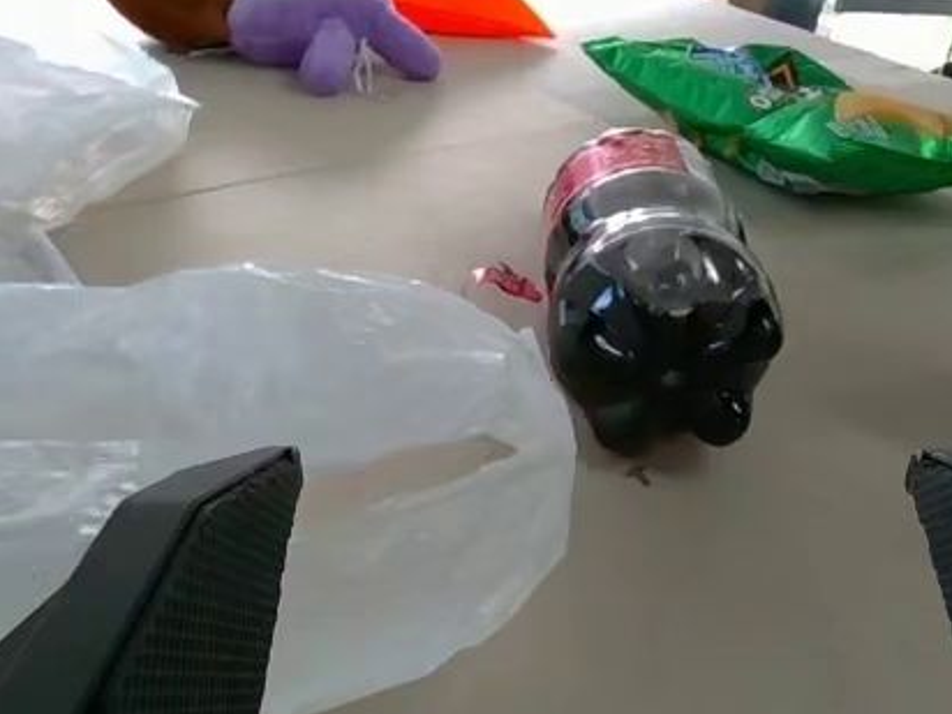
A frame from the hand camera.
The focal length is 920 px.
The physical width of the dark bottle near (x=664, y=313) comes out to 56 millimetres.
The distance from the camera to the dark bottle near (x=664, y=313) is 223 millimetres.
